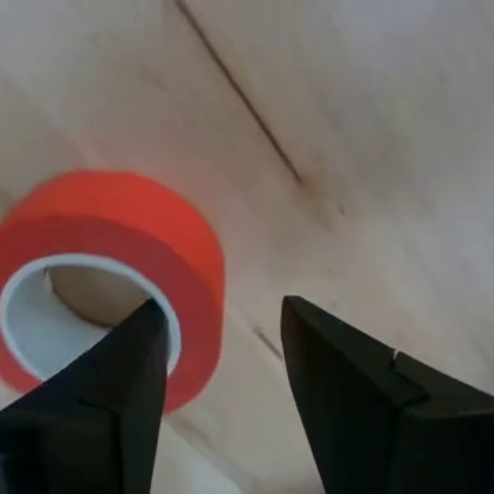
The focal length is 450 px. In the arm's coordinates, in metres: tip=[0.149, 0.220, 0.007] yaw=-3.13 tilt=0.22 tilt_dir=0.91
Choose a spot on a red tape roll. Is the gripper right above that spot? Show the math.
Red tape roll: at (137, 233)
Going straight down, the gripper lands at: (239, 275)
Offset right in the image: about -0.022 m
Offset up in the image: about 0.025 m
Image right, in the arm's axes = (cos(yaw), sin(yaw)) = (cos(-3.13), sin(-3.13)) = (-1.000, -0.012)
Image up, in the arm's axes = (-sin(yaw), cos(yaw)) = (0.012, -1.000)
Move = offset right * image right + offset up * image up = -0.022 * (-1.000, -0.012) + 0.025 * (0.012, -1.000) = (0.022, -0.025) m
New position = tip + move = (0.149, 0.220) + (0.022, -0.025) = (0.171, 0.195) m
Length of the move = sqrt(0.022^2 + (-0.025)^2) = 0.033 m
Lined up (within 0.02 m)? 0.033 >= 0.02, so no
